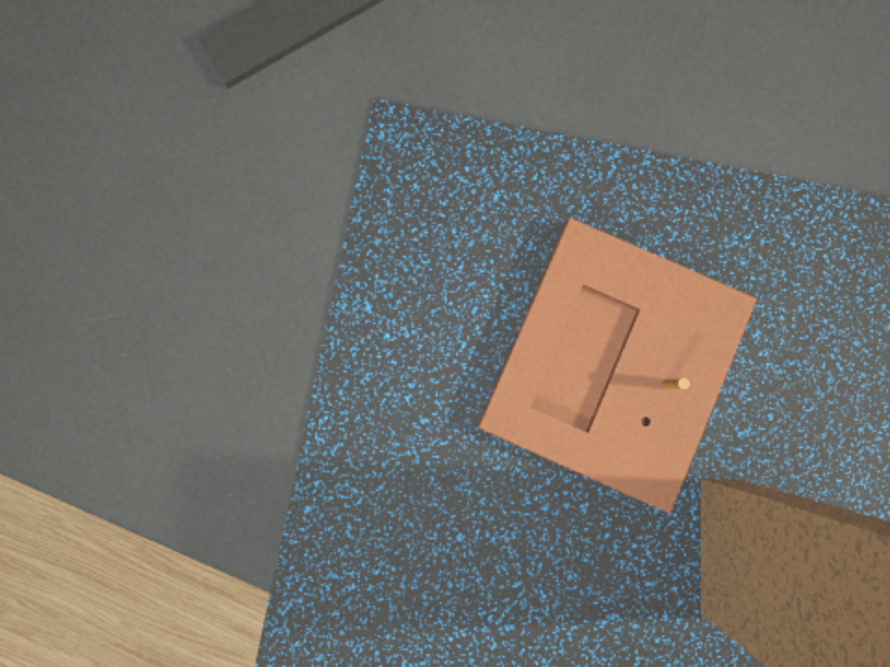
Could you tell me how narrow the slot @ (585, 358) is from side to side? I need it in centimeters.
roughly 2.9 centimeters
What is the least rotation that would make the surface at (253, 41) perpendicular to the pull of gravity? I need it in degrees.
roughly 0 deg
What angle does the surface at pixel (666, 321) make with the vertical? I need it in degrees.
roughly 90 deg
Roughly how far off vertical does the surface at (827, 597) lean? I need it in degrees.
roughly 0 deg
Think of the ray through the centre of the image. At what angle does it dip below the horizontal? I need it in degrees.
roughly 84 deg
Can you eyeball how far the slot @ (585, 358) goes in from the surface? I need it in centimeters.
roughly 0.5 centimeters
